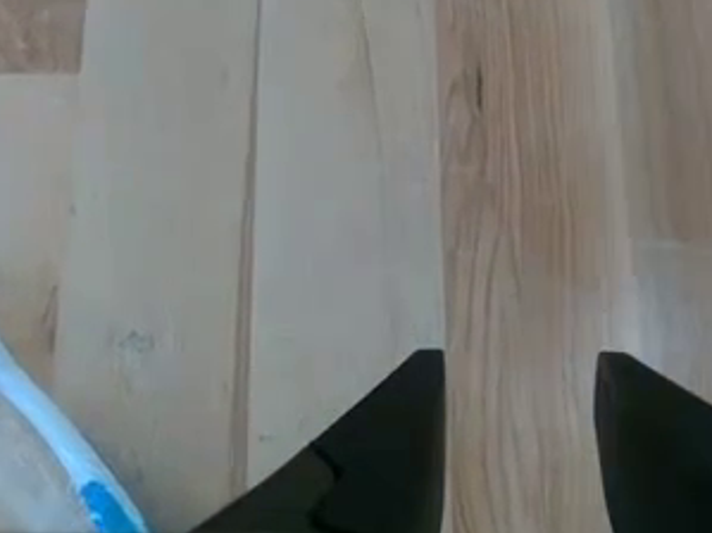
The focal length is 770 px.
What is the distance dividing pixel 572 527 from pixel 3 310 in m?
0.13

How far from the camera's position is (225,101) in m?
0.19

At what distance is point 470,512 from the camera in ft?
0.54

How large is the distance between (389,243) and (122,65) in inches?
3.13

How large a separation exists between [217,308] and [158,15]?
0.250ft

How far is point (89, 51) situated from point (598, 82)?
0.12 m

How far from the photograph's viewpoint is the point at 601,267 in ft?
0.57

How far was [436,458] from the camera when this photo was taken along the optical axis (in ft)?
0.29

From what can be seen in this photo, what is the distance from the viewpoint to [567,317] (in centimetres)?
17.1

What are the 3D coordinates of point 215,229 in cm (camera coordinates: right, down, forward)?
(-3.2, -0.9, 18.3)

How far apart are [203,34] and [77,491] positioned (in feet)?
0.36

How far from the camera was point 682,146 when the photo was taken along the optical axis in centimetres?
17.7

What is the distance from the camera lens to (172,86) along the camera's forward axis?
0.631 ft

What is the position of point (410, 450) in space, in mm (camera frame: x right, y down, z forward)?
(5, 18, 74)

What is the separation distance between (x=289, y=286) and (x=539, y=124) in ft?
0.23

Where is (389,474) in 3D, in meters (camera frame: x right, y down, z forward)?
(0.003, 0.019, 0.069)

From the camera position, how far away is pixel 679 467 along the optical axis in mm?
72

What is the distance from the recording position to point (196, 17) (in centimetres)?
19.6
